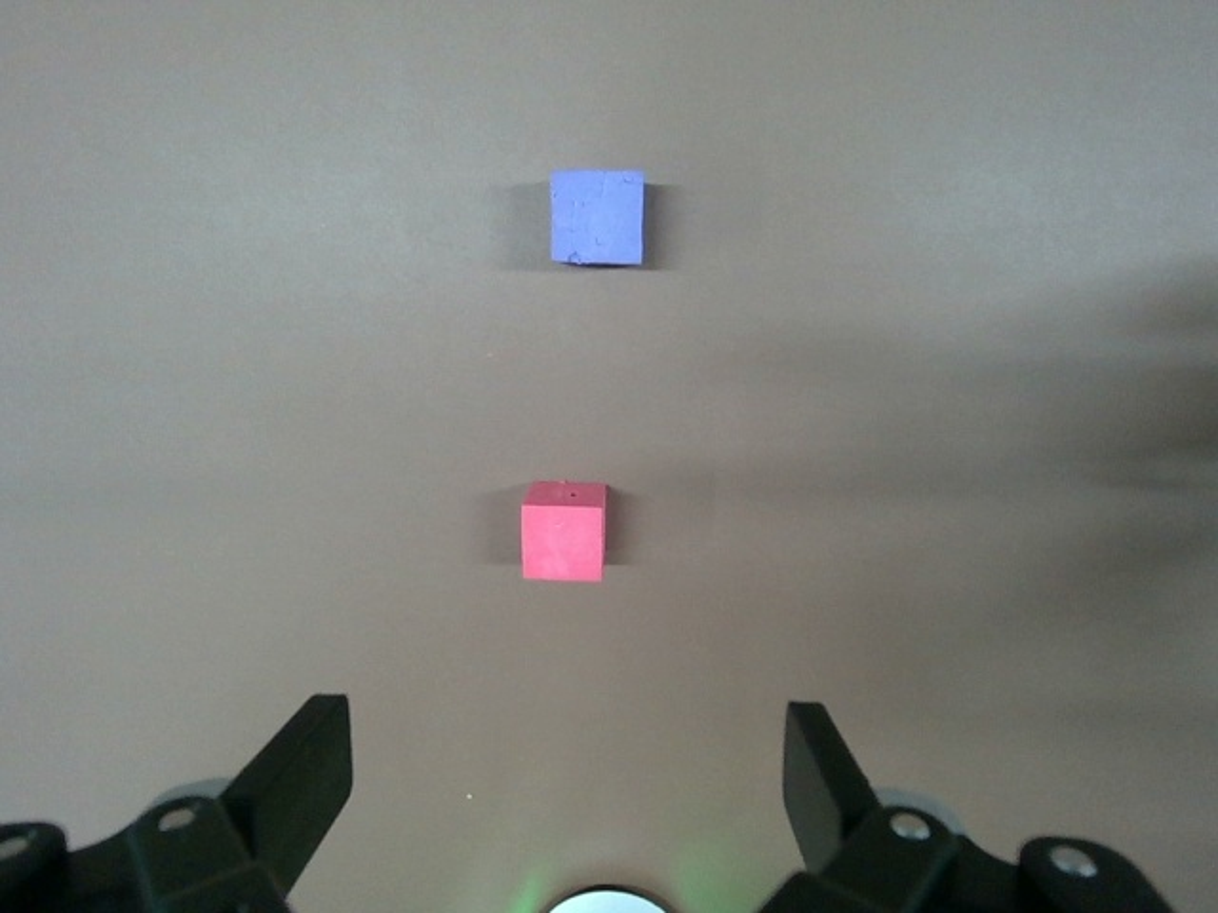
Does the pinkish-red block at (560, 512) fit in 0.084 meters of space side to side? Yes
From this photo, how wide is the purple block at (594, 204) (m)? 0.059 meters
